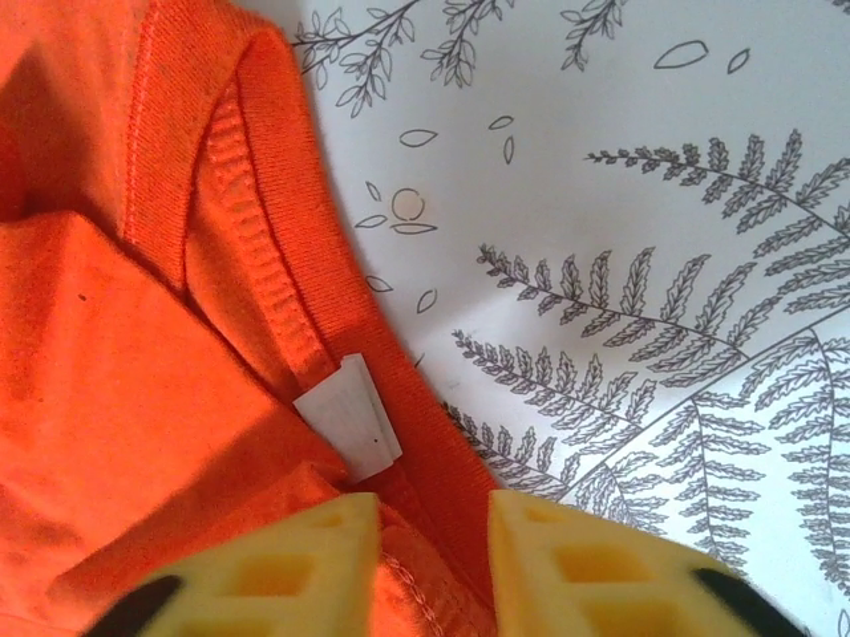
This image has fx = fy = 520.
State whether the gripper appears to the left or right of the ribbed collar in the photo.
Right

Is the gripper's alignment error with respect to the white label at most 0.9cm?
No

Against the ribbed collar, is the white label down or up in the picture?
Down

